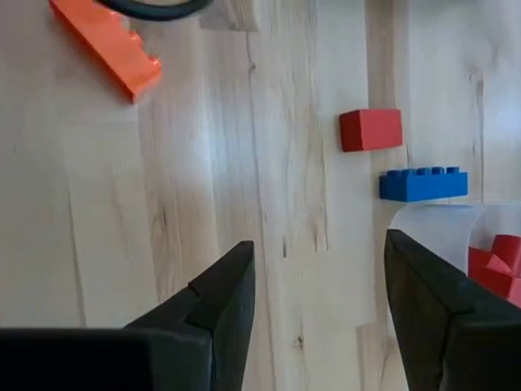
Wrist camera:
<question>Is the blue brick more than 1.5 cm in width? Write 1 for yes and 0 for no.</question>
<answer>1</answer>
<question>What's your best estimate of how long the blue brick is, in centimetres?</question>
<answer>Approximately 7.0 cm.</answer>
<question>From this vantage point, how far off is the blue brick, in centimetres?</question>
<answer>Approximately 26.5 cm.</answer>
